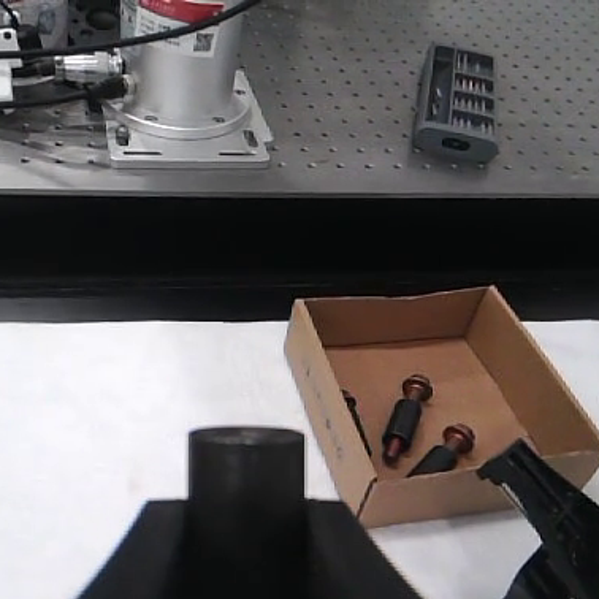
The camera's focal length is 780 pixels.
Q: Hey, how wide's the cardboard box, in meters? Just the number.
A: 0.158
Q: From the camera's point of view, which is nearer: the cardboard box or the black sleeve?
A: black sleeve
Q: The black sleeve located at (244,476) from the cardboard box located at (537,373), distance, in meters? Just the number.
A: 0.439
